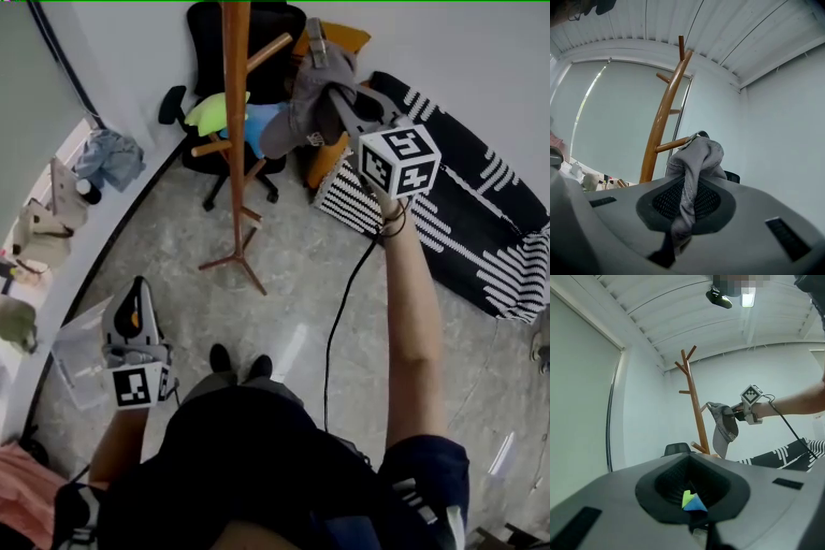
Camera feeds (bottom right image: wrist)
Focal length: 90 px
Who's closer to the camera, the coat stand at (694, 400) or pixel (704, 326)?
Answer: Looks like the coat stand at (694, 400).
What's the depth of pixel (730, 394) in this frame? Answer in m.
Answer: 1.771 metres.
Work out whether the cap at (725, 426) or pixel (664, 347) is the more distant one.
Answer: I'd go with pixel (664, 347).
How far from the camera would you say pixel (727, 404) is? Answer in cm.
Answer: Depth: 175.9 centimetres.
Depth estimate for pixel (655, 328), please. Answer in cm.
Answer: 130.7 centimetres or so.
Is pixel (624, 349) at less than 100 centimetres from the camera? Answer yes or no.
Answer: no
